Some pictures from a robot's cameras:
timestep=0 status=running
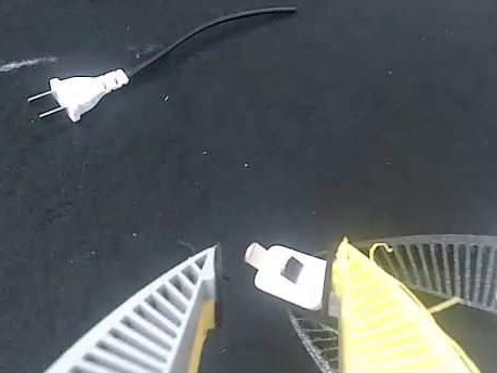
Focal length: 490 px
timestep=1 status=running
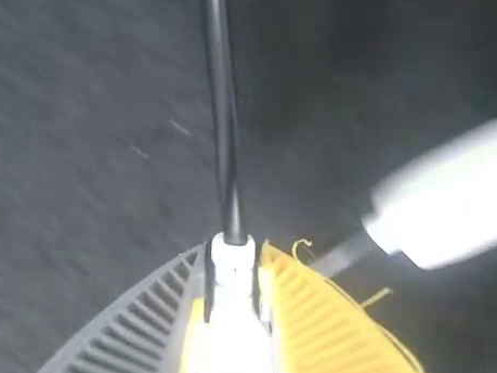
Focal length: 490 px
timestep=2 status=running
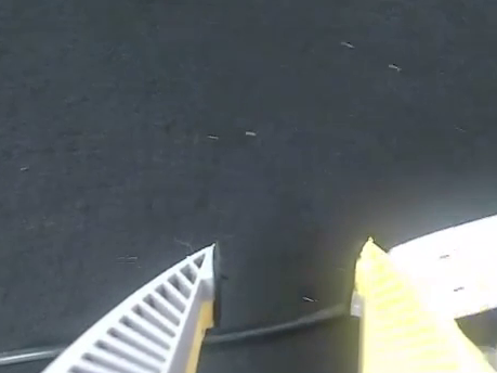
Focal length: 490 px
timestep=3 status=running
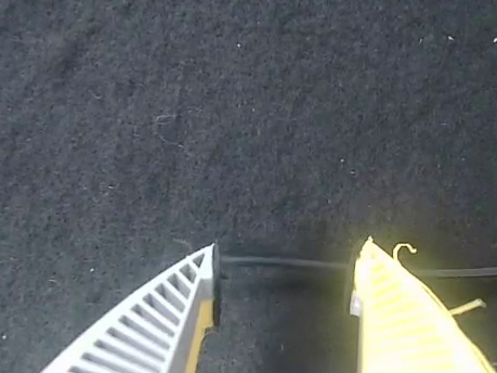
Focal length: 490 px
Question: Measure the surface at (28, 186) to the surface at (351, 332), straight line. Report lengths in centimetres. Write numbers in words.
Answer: twelve centimetres

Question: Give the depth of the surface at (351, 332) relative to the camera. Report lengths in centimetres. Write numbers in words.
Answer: fifteen centimetres

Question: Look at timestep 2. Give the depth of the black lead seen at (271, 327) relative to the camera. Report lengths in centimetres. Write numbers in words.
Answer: eighteen centimetres

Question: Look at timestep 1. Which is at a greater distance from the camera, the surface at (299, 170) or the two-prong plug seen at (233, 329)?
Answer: the surface at (299, 170)

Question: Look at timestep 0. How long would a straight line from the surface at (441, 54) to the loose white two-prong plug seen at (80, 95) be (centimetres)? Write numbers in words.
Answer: twenty-four centimetres

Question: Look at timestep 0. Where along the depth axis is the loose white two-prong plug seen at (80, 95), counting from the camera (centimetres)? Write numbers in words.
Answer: twenty-seven centimetres

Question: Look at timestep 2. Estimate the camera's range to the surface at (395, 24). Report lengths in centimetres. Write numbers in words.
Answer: twenty-four centimetres

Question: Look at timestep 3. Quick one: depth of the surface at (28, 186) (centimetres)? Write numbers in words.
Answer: seventeen centimetres

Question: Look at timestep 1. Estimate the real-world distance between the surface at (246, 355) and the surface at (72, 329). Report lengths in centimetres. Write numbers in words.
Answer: ten centimetres

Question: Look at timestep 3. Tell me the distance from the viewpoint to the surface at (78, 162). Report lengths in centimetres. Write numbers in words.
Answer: seventeen centimetres

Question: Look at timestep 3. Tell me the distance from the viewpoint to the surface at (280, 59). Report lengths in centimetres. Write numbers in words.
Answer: seventeen centimetres

